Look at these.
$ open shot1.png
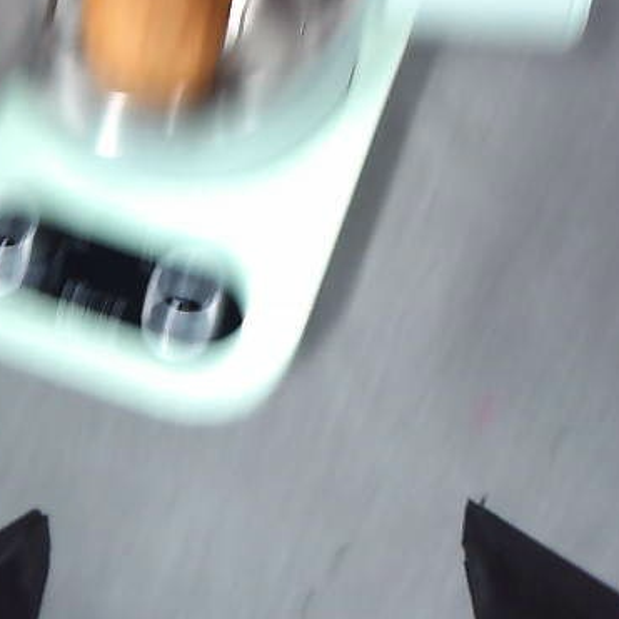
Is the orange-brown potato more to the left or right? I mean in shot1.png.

Left.

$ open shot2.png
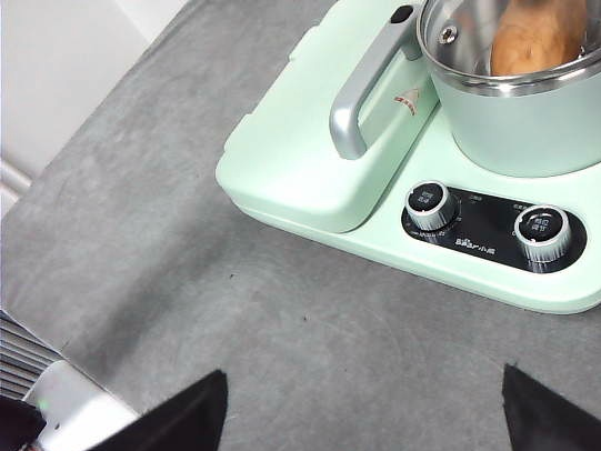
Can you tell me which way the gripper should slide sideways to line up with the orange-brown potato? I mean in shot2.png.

Right.

